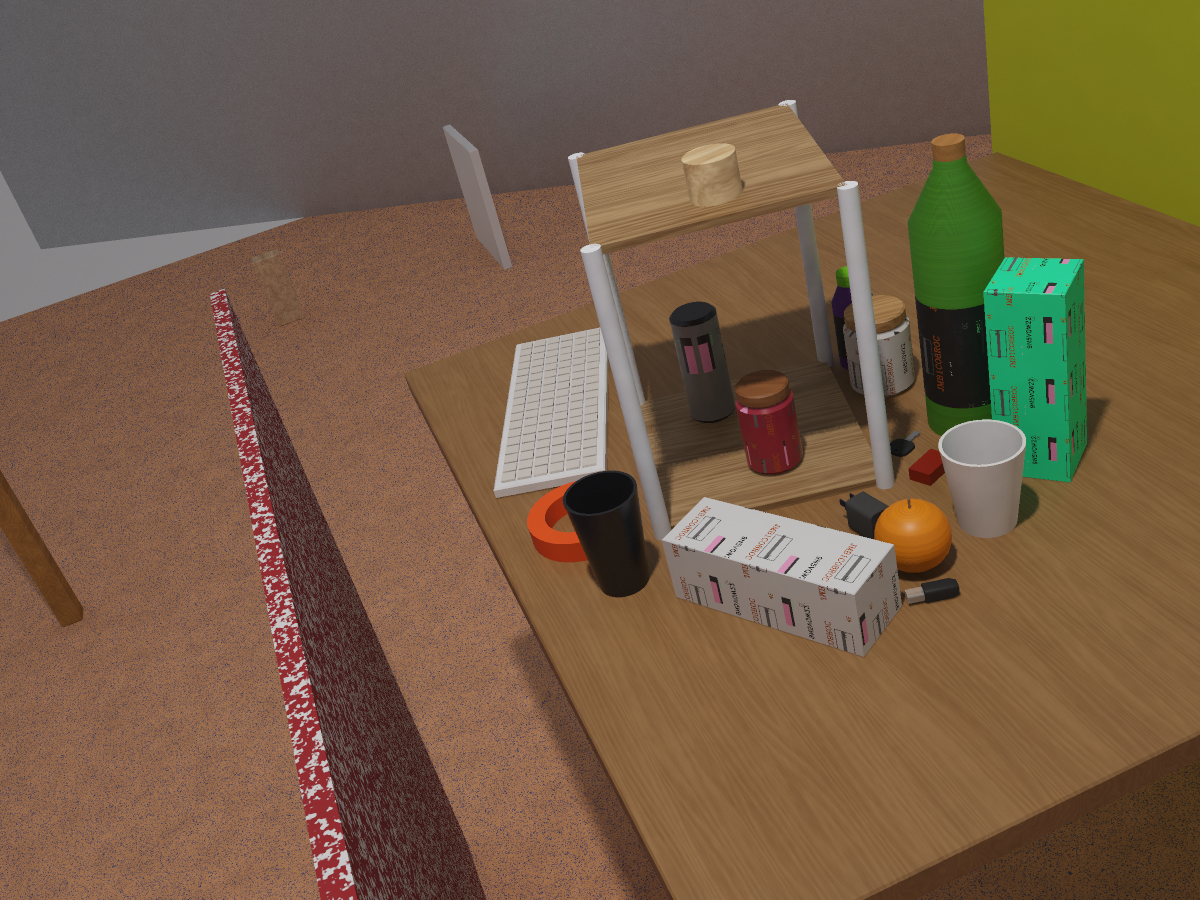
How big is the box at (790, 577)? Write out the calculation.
True span: about 21.8 cm
Edges: (663, 546), (900, 605)
Span in pixels = sqrt((900 - 663)^2 + (605 - 546)^2) = 244 px
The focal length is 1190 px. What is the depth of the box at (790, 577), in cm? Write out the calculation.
Depth = focal length * true span / span in pixels = 1190 * 21.8 / 244 = 106.3 cm
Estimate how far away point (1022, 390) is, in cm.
111.8
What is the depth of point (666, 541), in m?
1.101
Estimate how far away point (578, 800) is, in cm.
217.2
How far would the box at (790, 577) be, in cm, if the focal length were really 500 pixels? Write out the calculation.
Depth = focal length * true span / span in pixels = 500 * 21.8 / 244 = 44.7 cm
